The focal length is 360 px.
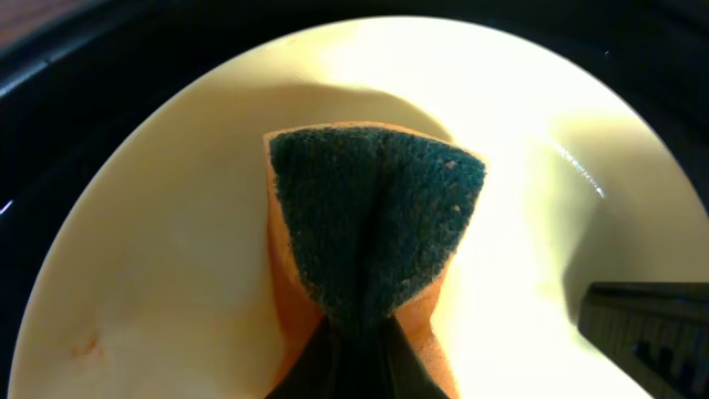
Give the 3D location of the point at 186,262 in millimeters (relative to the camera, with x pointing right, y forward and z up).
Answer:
(-45, 94, -16)

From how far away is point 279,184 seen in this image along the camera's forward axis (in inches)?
3.09

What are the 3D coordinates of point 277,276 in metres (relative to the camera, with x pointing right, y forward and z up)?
(-0.022, 0.098, -0.021)

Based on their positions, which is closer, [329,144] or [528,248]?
[329,144]

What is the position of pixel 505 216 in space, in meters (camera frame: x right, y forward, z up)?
(0.045, 0.110, -0.005)

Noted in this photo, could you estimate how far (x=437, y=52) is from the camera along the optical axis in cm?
9.5

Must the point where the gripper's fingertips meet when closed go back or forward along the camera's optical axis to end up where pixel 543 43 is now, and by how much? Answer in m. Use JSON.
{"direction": "forward", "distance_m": 0.019}

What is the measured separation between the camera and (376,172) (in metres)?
0.080

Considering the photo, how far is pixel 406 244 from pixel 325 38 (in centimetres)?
5.5

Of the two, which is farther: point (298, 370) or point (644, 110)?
point (644, 110)

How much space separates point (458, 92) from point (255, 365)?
0.095 meters

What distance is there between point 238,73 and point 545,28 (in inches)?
3.79

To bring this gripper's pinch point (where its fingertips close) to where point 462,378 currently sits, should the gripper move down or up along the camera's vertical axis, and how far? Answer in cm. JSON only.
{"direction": "down", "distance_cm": 1.9}

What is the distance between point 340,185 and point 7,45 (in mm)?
93

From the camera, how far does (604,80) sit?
11.8 centimetres

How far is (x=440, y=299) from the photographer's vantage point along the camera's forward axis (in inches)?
4.20

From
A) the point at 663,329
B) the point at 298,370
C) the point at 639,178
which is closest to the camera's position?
the point at 298,370

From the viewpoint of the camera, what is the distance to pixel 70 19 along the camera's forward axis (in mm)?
91

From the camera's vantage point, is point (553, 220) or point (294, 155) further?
point (553, 220)

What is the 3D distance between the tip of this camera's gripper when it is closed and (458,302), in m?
0.033

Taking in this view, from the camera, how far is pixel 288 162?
0.254 ft

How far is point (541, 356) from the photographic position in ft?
0.359

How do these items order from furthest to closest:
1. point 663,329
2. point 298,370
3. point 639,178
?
point 639,178 > point 663,329 > point 298,370

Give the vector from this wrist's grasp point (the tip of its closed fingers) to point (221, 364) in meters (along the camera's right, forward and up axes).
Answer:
(-0.036, 0.000, -0.010)

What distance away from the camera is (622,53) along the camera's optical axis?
11.8cm

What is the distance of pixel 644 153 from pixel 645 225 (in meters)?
0.022

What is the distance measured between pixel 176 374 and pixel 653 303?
0.403ft
